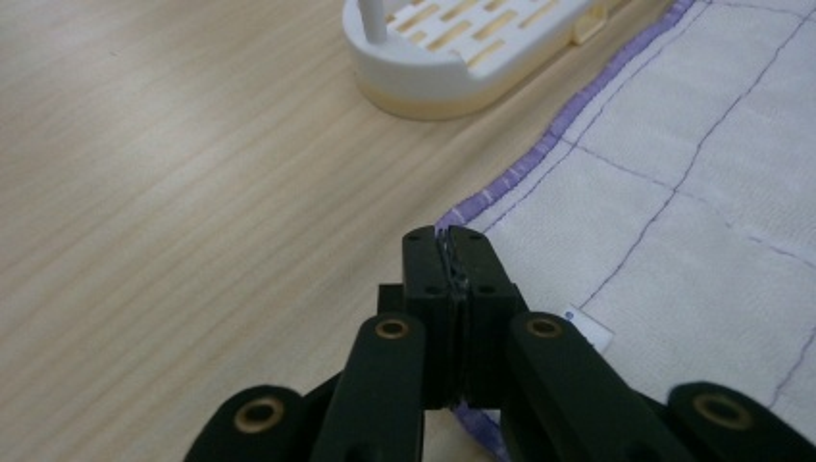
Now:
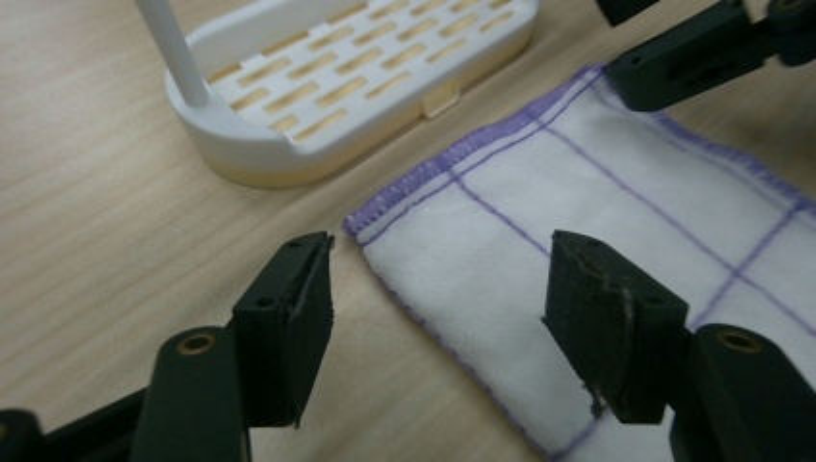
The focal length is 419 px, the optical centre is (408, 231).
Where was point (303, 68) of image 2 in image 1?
[451, 11]
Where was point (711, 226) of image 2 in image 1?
out of view
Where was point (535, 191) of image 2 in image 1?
[705, 98]
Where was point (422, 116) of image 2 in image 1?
[572, 42]
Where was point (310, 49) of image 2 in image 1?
out of view
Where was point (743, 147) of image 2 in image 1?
out of view
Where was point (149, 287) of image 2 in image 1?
[349, 210]
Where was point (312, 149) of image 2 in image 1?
[484, 73]
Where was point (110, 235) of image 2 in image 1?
[306, 171]
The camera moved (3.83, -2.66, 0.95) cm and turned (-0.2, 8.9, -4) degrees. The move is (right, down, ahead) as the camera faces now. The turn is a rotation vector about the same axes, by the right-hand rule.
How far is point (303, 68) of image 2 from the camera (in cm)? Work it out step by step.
In image 1: (451, 11)
Lens distortion: small
Without the rotation = (451, 11) rotated by (0.2, -8.9, 4) degrees = (401, 12)
Parallax in x = 401 - 303 = 98 px
Pixels from centre = 401 - 408 = -7 px
Depth = (focal length * move right - pixels from centre * move ahead) / parallax = (419 * 3.83 - (-7) * 0.95) / 98 = (1604.77 - (-6.65)) / 98 = 1611.42 / 98 = 16.4 cm
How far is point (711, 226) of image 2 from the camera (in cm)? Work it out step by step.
In image 1: out of view, so can't triangulate
Estimated depth ~ 15.1 cm
